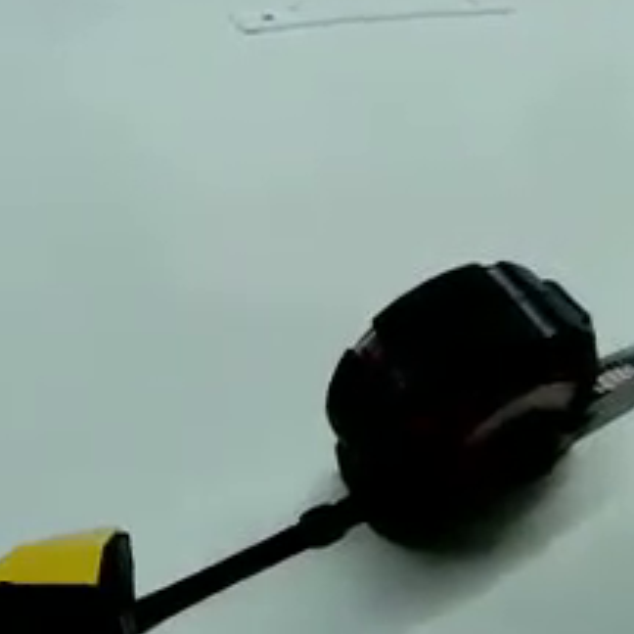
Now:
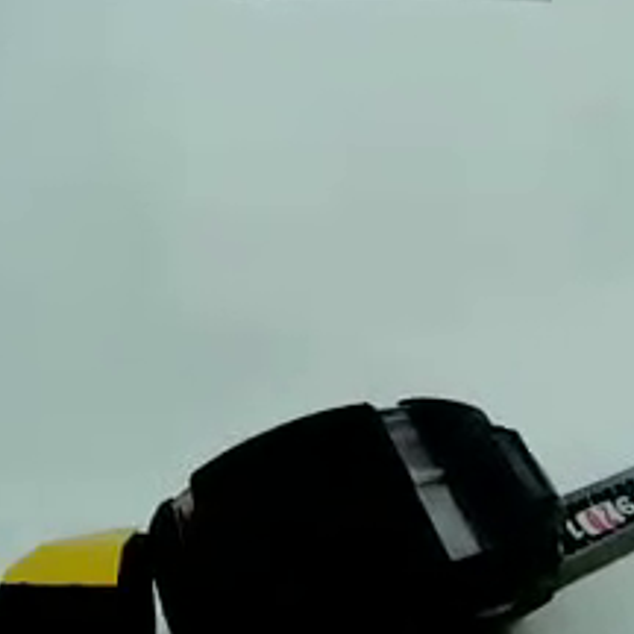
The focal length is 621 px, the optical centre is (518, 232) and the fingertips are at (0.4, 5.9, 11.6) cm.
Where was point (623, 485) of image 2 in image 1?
[626, 358]
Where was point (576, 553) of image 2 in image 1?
[601, 402]
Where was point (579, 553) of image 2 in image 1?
[603, 402]
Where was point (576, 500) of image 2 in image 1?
[594, 369]
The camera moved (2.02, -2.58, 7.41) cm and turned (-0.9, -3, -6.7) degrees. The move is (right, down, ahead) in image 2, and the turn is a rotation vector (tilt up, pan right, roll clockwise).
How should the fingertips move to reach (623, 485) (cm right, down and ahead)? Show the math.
Same point in image 1: (626, 358)
Lens distortion: too large to triangulate
Depth by eye: about 19.0 cm
Right of the camera: about 3.4 cm
Down from the camera: about 8.3 cm
Offset = (right, down, depth) - fingertips = (3.4, 8.3, 19.0) - (0.4, 5.9, 11.6) = (3.0, 2.4, 7.4) cm
If I closed now, would that point be between the fingertips? no
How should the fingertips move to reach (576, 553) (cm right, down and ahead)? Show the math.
Same point in image 1: (601, 402)
Lens distortion: too large to triangulate
Depth by eye: about 16.6 cm
Right of the camera: about 1.7 cm
Down from the camera: about 9.5 cm
Offset = (right, down, depth) - fingertips = (1.7, 9.5, 16.6) - (0.4, 5.9, 11.6) = (1.3, 3.6, 5.0) cm
If I closed now, would that point be between the fingertips? no
